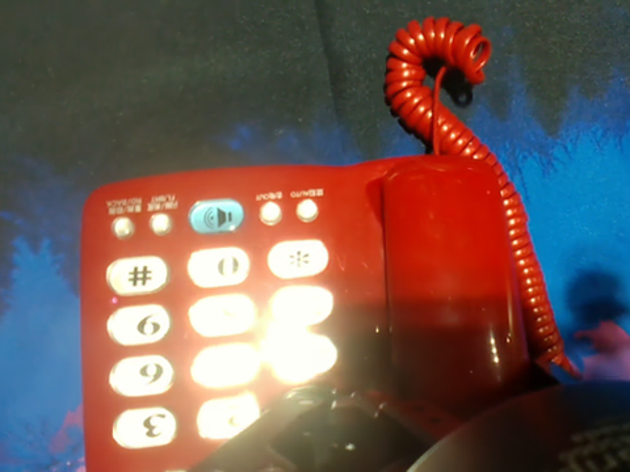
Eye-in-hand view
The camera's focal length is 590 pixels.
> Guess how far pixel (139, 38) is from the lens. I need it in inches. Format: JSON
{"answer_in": 10.4}
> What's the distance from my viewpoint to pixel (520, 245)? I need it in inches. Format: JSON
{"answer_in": 9.8}
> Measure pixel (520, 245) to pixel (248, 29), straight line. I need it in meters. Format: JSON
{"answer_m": 0.151}
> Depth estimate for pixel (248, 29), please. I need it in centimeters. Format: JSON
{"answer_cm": 26.4}
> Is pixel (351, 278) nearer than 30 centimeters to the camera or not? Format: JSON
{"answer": true}
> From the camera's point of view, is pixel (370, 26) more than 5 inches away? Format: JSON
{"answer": true}
